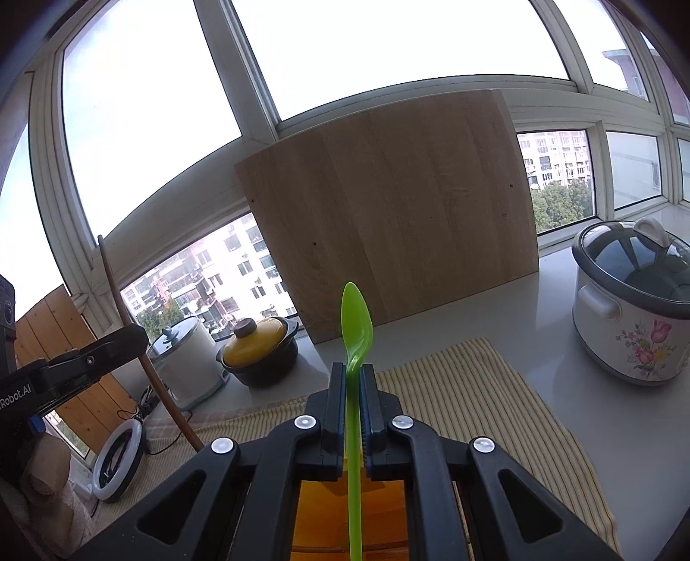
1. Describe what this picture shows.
A black robotic gripper holds a bright green utensil above a counter with a mat, several cooking pots and a wooden board leaning by the windows.
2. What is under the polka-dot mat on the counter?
The mat is striped, not polka-dot, and it lies on a pale countertop.
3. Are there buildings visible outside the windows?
Yes, there are buildings outside.
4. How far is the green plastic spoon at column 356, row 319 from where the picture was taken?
Maybe 0.138 m.
